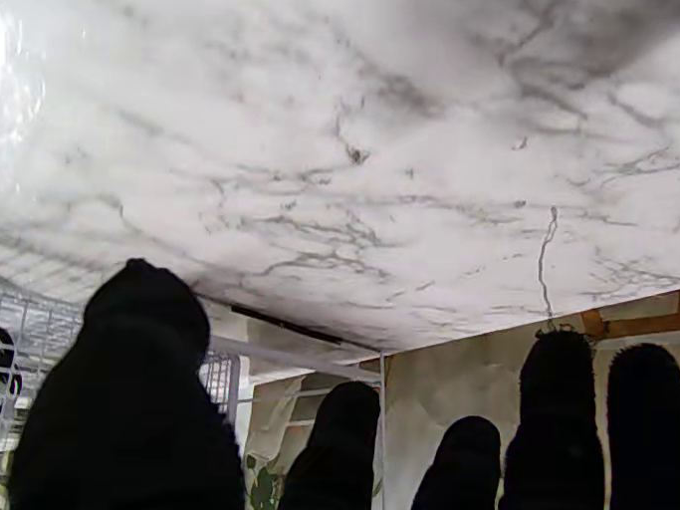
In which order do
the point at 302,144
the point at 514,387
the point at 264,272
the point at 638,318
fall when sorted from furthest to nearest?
the point at 514,387 > the point at 638,318 > the point at 264,272 > the point at 302,144

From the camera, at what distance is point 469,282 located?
1.173ft

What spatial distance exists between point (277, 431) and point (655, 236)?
0.896m

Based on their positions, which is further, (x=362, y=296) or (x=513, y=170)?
(x=362, y=296)

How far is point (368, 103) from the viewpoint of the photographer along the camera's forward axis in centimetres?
19.1

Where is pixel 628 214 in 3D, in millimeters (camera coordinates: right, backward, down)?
(146, -259, -21)

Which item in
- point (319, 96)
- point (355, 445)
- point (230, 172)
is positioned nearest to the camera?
point (355, 445)

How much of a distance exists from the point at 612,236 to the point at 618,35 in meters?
0.156

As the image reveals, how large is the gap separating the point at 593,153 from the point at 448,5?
100 millimetres

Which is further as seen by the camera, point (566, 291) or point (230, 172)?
point (566, 291)

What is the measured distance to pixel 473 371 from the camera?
28.99 inches

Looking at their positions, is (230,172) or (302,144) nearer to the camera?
(302,144)

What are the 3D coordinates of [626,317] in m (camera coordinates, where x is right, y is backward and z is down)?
(0.336, -0.594, 0.072)

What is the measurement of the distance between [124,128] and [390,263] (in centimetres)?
16.7

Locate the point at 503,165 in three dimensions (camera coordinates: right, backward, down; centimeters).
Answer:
(6.9, -22.3, -3.7)

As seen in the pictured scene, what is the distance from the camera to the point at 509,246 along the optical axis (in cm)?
30.2

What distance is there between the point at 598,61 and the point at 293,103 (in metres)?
0.101

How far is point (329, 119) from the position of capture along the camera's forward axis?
0.201 m

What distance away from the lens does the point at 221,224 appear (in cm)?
28.5

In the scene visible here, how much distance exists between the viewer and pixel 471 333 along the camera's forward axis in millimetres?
488

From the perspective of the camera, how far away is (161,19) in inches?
6.38

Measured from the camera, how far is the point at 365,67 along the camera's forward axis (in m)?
0.174
